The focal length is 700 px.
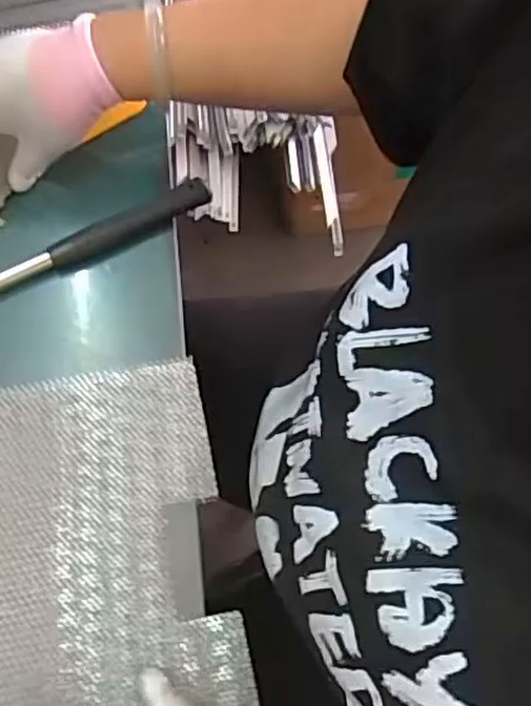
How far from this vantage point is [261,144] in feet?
2.503

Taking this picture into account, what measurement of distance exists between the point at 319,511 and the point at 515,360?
0.361 feet

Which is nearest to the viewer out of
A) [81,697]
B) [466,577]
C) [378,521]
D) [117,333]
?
[466,577]

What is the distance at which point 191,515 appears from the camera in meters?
0.477

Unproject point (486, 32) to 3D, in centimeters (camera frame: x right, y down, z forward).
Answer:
(10.0, -14.6, 32.1)

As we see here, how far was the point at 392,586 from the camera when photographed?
28.4 centimetres

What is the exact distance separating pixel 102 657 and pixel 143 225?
309 mm

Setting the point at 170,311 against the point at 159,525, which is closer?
the point at 159,525

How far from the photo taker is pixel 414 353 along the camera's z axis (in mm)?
307

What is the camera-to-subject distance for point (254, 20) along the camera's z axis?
47.1 centimetres

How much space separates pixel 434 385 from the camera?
302 mm

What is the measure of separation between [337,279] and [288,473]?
1.520ft

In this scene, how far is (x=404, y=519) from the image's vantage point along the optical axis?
0.972 ft

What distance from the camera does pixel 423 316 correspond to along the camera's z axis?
30.4 centimetres

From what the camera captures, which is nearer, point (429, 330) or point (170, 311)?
point (429, 330)

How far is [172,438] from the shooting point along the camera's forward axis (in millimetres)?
491

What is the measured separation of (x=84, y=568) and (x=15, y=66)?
34.5 cm

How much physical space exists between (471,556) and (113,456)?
28.0 cm

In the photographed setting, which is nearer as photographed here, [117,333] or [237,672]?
[237,672]

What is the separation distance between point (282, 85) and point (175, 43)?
0.259 feet

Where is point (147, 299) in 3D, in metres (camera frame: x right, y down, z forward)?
(-0.092, -0.041, 0.540)

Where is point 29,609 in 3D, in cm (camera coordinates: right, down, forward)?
(-15.4, 16.8, 44.9)

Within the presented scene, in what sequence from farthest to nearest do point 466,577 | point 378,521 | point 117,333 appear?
point 117,333, point 378,521, point 466,577
